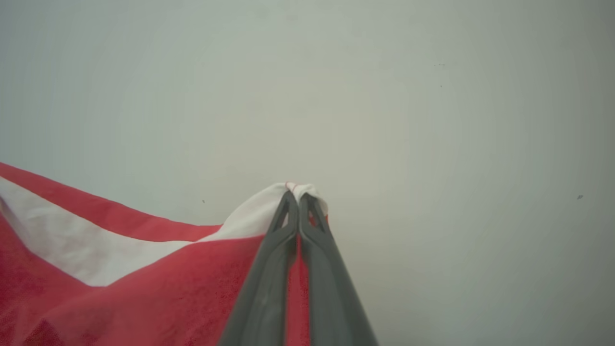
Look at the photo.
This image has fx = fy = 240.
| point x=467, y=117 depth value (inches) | 13.6 |
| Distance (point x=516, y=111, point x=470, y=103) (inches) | 2.6 |
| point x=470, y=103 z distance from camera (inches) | 13.5 |
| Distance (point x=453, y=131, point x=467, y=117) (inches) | 1.1 |
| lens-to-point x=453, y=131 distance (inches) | 13.8 |
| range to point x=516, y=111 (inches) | 13.1 |
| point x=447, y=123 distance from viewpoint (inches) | 13.9 |
